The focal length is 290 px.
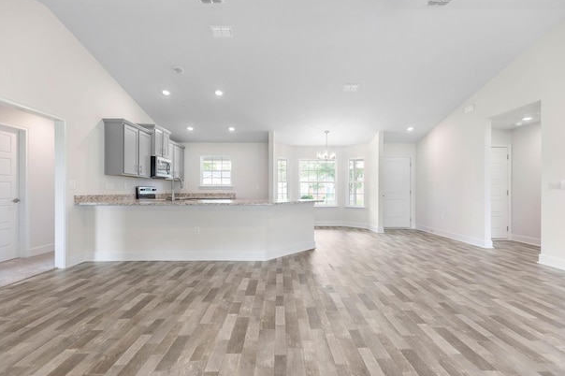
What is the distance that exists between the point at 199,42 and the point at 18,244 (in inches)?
181

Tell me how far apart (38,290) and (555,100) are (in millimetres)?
7500

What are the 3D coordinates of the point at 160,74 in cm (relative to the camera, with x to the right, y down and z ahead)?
(-229, -213, 540)

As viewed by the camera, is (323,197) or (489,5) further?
(323,197)

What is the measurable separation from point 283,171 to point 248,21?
5452 millimetres

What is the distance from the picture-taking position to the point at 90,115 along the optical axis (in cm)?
484

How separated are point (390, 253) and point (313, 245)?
1.44 metres

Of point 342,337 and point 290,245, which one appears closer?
point 342,337

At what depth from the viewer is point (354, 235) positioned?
7.42 m

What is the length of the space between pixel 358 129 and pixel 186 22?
5090 millimetres

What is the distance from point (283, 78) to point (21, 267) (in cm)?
525

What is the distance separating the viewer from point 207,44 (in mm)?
4648

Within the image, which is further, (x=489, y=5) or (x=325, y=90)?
(x=325, y=90)

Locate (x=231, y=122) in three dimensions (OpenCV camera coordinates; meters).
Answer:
(-1.30, -1.68, 7.33)

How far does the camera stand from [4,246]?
4682 mm

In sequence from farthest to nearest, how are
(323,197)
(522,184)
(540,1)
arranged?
(323,197) > (522,184) > (540,1)

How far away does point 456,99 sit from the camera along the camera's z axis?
6339 millimetres

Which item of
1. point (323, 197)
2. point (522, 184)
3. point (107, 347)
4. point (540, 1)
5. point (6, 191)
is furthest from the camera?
point (323, 197)

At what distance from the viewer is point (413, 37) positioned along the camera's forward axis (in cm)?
450

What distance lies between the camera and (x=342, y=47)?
470 cm

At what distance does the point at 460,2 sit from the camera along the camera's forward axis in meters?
3.82

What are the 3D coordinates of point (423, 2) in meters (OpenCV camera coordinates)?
(1.87, -2.47, 3.83)

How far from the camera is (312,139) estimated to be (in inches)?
344
